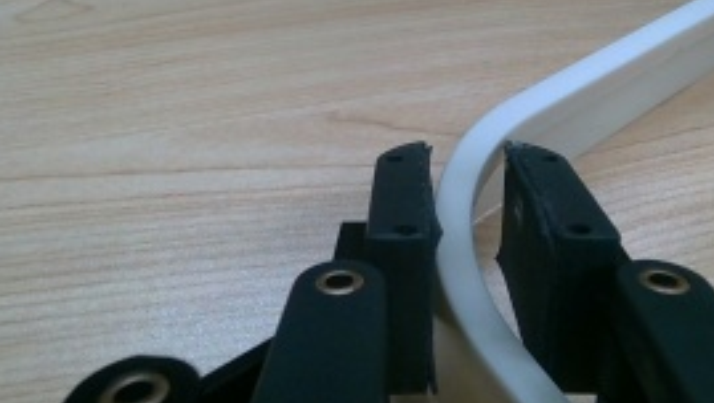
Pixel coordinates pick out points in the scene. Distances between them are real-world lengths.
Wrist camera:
pixel (694, 120) distance from pixel (590, 80) ... 58 millimeters
depth at pixel (590, 80) ... 110 millimeters
pixel (317, 104)/pixel (476, 364) farther from lens ... Pixel (317, 104)
greater camera distance (pixel (694, 120), pixel (195, 1)) ... Pixel (195, 1)
viewer distance to pixel (41, 266) ... 133 millimeters
